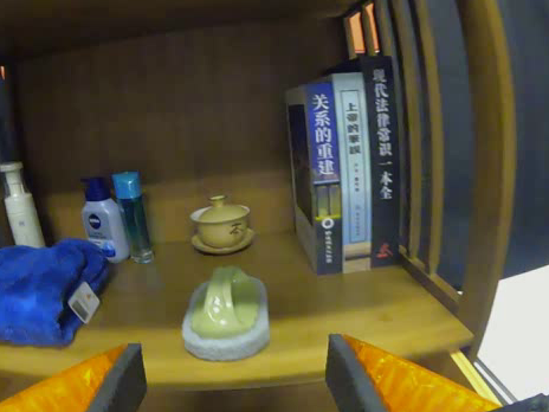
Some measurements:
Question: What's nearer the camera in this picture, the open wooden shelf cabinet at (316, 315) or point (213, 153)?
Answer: For the open wooden shelf cabinet at (316, 315) versus point (213, 153), closer to the camera is the open wooden shelf cabinet at (316, 315).

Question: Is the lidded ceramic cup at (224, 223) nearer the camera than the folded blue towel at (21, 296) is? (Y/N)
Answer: N.

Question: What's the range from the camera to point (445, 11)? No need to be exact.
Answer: Along the camera's viewing axis, point (445, 11) is 89 centimeters out.

